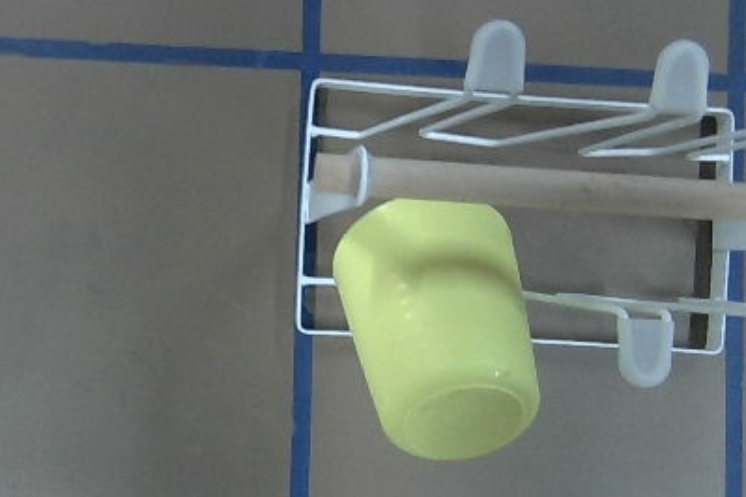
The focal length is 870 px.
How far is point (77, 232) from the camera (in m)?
0.445
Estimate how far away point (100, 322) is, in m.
0.446
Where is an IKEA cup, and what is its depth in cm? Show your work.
Pixel: (429, 281)
Endpoints: (356, 344), (523, 310)
Span in pixels = √((523 - 356)² + (344 - 310)²) = 170 px
Actual span ≈ 6.4 cm
Distance from the camera = focal length · actual span / span in pixels = 870 · 6.4 / 170 = 32.8 cm
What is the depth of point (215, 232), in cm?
45.1
